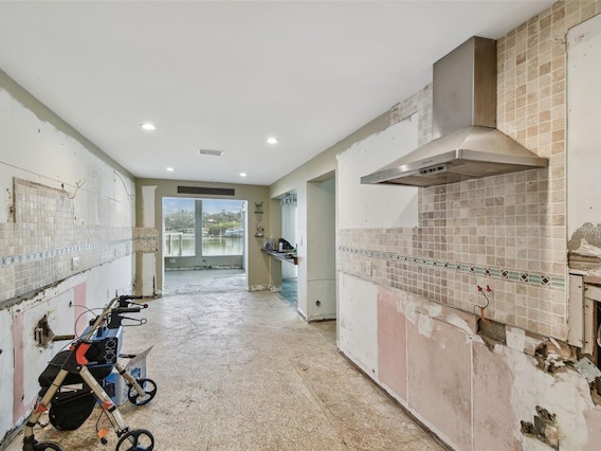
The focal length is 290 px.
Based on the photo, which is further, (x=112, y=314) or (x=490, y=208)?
(x=112, y=314)

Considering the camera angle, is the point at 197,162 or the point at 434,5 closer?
the point at 434,5

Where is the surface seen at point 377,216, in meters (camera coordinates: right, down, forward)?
(0.72, -0.08, 2.73)

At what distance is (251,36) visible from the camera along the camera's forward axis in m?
1.57

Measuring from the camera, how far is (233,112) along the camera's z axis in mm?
2611

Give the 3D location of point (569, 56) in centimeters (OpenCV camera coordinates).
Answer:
(122, -76, 131)

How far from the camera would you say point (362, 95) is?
2.31 m

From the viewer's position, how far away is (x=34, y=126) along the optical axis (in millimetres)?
2271

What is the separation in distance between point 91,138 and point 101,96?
1379 millimetres

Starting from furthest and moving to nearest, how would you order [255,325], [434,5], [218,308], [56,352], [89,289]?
1. [218,308]
2. [255,325]
3. [89,289]
4. [56,352]
5. [434,5]

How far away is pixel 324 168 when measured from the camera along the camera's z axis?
3.97 m

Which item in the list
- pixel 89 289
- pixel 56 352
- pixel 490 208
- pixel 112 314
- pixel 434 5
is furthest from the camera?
pixel 89 289

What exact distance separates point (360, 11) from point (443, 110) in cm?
81

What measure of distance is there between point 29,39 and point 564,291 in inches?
120

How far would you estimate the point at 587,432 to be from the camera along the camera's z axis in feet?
4.14

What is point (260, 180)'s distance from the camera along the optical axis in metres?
6.24

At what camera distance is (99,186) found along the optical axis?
384 centimetres

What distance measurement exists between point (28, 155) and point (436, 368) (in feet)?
11.2

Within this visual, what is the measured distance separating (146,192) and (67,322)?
3774mm

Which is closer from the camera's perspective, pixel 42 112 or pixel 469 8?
pixel 469 8

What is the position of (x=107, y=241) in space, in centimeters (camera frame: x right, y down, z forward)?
(-279, 24, 412)

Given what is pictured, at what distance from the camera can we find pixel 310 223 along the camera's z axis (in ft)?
14.9

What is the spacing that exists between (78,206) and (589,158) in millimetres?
4155
